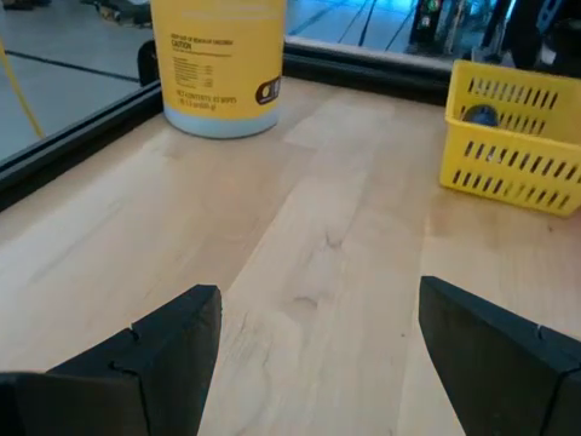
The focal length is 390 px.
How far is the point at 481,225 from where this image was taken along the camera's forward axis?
0.266 metres

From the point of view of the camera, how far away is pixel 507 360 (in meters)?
0.071

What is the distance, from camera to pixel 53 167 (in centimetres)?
27.6

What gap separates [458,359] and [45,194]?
27.3 cm

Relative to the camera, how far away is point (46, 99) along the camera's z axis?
246.6 cm

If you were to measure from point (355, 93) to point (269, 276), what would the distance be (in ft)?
0.983

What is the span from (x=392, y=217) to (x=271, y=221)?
0.082 meters

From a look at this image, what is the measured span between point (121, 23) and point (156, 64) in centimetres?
422.1

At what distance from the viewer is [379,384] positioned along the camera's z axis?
0.558ft

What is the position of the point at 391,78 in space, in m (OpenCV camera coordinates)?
(0.114, -0.158, 0.445)

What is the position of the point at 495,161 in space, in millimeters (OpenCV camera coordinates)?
(140, -38, 270)

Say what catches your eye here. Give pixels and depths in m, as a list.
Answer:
- yellow bin (531, 144): 0.253 m

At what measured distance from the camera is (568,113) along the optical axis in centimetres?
34.5

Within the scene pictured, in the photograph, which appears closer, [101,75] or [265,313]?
[265,313]

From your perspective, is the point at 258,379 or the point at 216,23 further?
the point at 216,23

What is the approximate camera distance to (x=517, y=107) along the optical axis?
1.203ft

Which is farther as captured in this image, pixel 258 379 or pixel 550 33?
pixel 550 33

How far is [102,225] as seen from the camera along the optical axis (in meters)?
0.240
